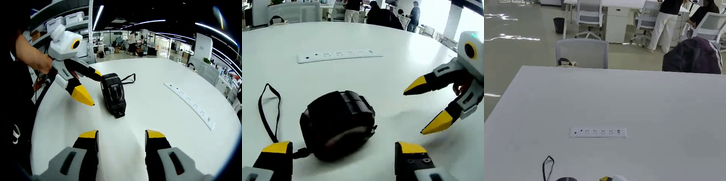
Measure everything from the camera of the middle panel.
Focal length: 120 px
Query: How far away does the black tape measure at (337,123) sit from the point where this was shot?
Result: 10.5 centimeters
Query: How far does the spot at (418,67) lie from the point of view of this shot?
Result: 44.6 centimeters
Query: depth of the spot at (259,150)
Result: 11.5 centimeters
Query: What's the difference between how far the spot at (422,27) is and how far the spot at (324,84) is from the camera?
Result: 426.9 centimeters
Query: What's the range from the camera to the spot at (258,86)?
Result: 20.1 centimeters
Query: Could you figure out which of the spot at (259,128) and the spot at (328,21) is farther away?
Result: the spot at (328,21)
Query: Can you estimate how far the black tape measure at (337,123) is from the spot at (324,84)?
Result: 16.8 centimeters
